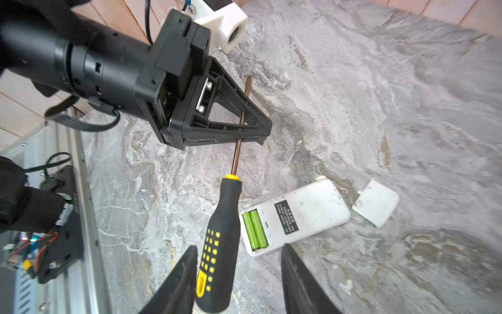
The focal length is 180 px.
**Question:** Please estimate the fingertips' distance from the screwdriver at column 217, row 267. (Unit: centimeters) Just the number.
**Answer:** 4.2

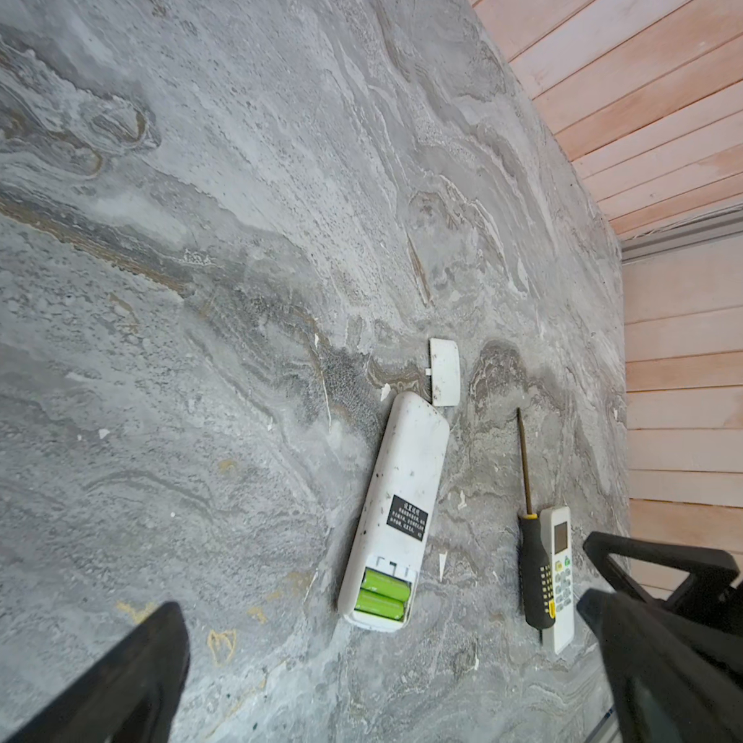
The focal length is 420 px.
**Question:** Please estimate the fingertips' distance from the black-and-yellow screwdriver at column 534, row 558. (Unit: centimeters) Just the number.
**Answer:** 34.3

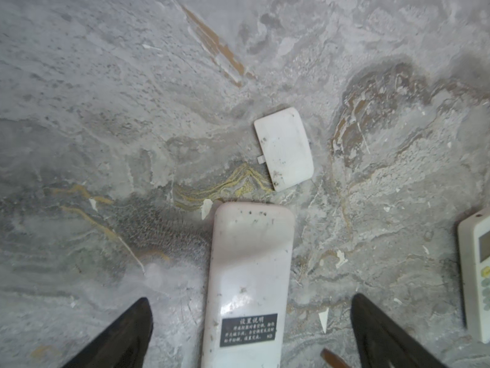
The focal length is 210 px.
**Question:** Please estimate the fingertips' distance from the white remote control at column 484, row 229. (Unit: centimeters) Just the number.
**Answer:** 25.5

